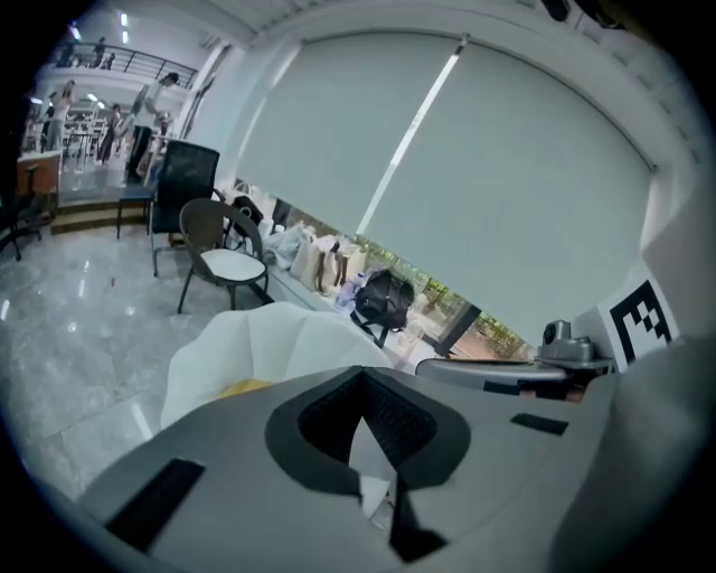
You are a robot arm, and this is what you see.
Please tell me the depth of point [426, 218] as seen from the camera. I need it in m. About 0.838 metres
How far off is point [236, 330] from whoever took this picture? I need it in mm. About 567 millimetres
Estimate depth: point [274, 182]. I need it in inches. About 46.6 inches
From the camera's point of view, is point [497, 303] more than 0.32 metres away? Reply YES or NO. YES
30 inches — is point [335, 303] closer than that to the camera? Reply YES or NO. NO
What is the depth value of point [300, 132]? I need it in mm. About 1008 millimetres
